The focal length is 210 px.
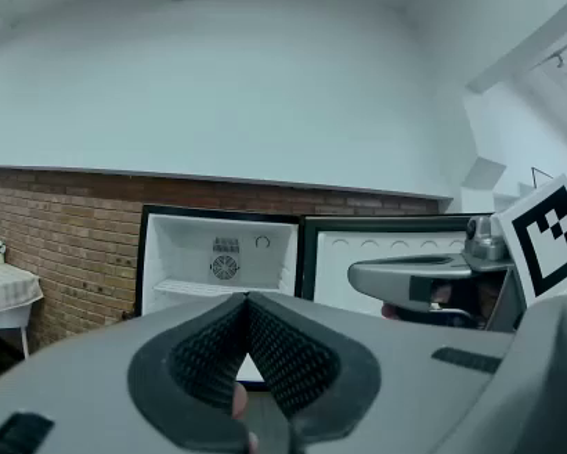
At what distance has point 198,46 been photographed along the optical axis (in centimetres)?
86.7

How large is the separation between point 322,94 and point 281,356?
120.5 centimetres

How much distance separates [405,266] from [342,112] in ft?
3.555

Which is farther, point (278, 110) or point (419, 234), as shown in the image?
point (278, 110)

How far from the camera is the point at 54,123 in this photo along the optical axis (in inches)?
26.52

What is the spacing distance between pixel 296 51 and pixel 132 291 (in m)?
1.639

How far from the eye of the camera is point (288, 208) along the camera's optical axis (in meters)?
1.084

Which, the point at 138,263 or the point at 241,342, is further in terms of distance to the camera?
the point at 138,263

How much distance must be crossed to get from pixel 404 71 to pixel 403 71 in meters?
0.013

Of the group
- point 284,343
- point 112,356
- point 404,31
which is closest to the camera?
point 112,356

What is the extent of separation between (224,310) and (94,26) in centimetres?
202.7

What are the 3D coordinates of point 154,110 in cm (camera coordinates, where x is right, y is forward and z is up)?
(-64.3, 82.0, 59.0)

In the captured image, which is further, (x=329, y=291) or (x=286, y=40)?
(x=286, y=40)

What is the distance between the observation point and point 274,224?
517mm

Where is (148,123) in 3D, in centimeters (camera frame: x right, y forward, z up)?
(-66.1, 81.6, 50.8)

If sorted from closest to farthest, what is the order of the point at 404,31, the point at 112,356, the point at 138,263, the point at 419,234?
1. the point at 112,356
2. the point at 419,234
3. the point at 138,263
4. the point at 404,31

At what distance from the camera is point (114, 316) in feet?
2.907

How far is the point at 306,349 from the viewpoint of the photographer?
7.6 centimetres

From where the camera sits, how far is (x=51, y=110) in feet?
2.164

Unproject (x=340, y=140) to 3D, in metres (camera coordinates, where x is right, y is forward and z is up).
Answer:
(0.305, 1.016, 0.431)

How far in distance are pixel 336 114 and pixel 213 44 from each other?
82.1 cm

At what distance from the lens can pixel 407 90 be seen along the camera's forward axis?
1.120 metres

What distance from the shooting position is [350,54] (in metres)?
1.044
